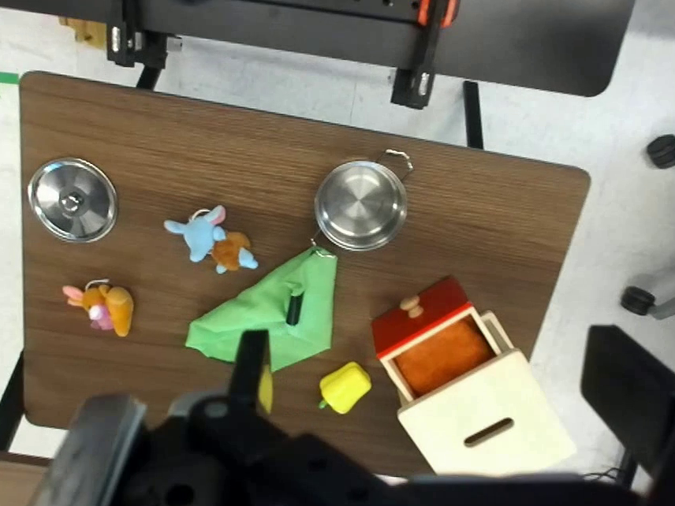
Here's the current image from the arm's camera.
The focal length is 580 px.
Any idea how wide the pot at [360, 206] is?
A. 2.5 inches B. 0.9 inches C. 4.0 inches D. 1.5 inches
C
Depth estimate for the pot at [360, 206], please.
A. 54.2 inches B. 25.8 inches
B
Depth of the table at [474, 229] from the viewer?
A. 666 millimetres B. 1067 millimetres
A
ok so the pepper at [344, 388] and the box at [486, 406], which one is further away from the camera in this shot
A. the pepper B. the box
A
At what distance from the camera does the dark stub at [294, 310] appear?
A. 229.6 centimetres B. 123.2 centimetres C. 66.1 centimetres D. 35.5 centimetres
C
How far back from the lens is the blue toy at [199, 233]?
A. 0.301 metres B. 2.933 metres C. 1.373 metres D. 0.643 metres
D
